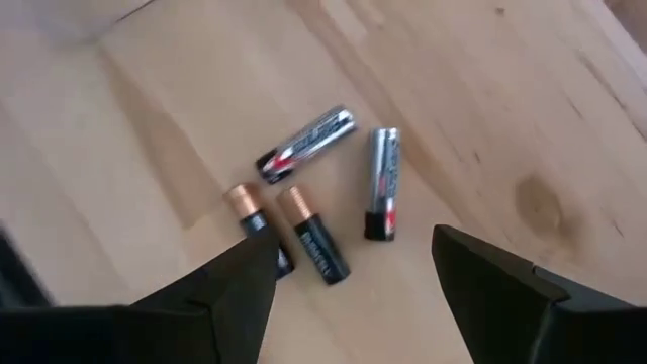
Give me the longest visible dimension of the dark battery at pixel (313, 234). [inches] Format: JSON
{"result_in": 2.0}
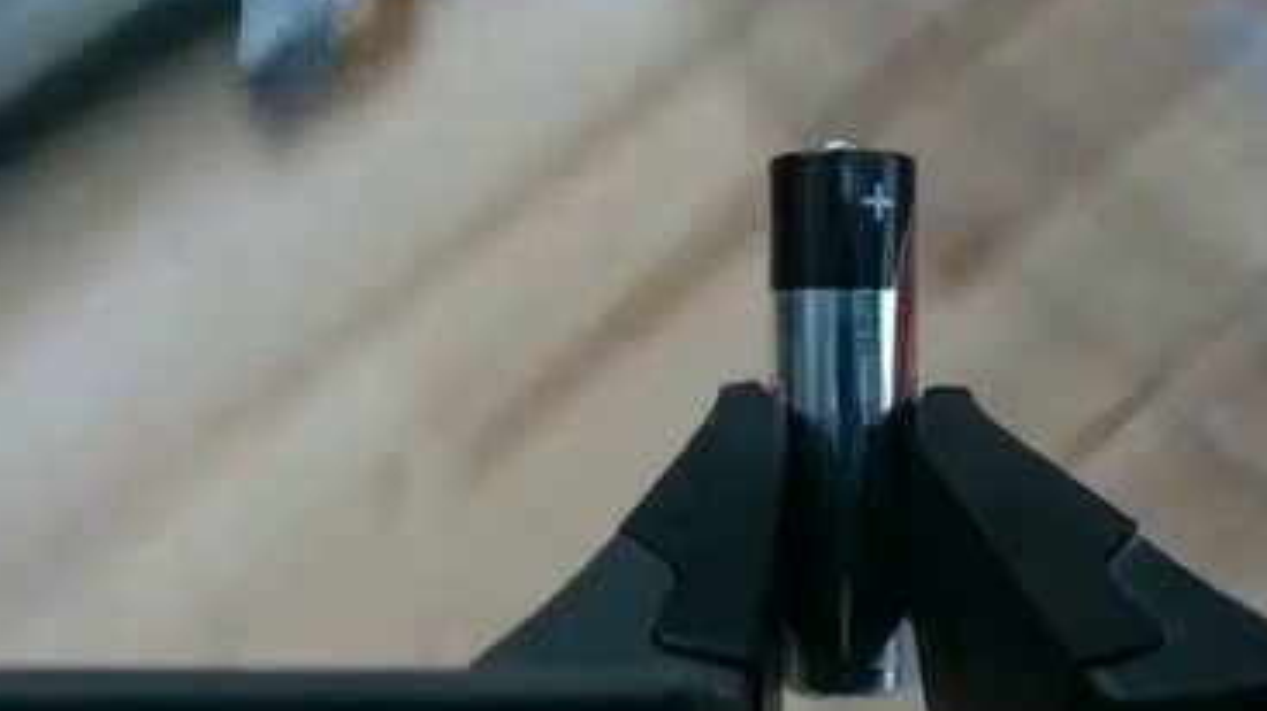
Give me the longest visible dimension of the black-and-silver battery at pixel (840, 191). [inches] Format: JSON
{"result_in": 1.9}
